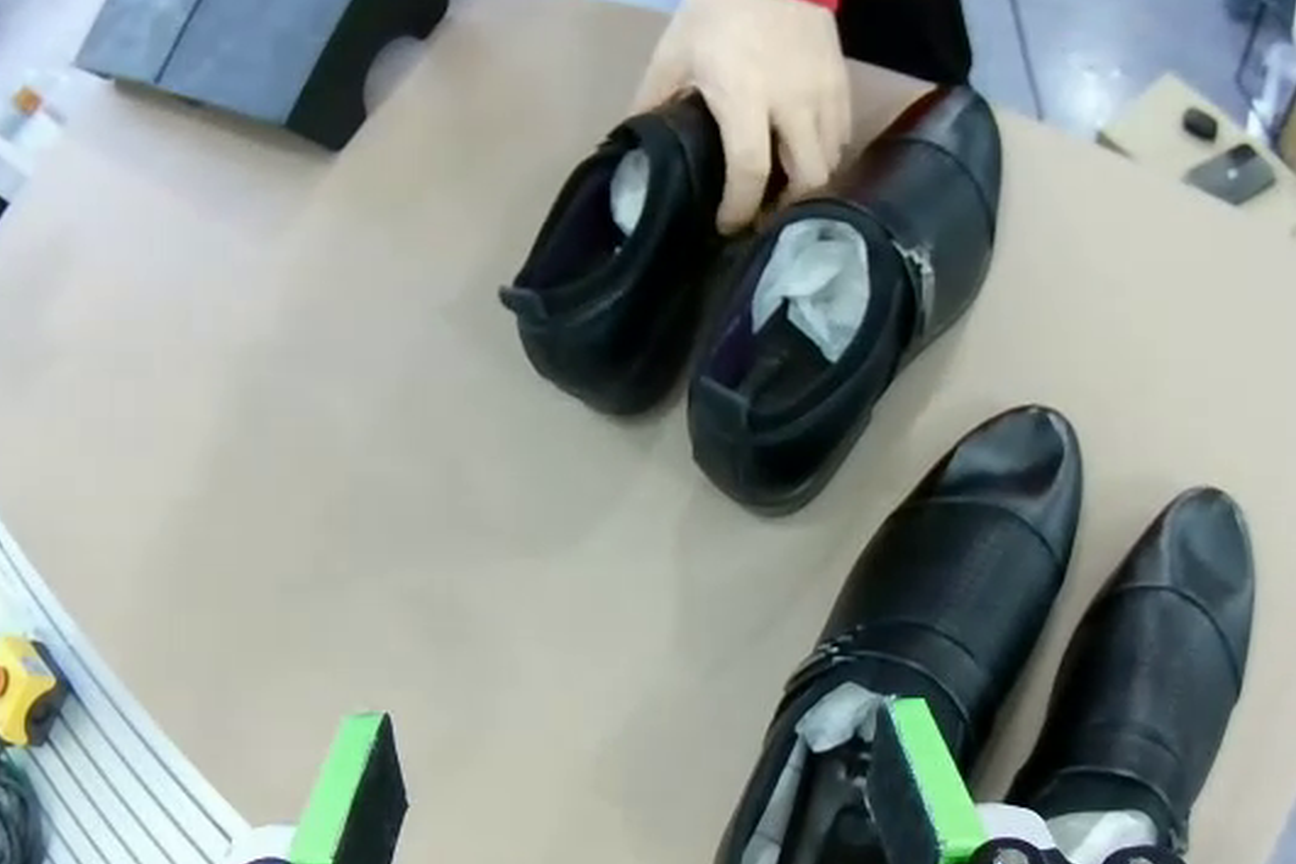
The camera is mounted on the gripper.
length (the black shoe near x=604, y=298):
6 inches
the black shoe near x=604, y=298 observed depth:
15 inches
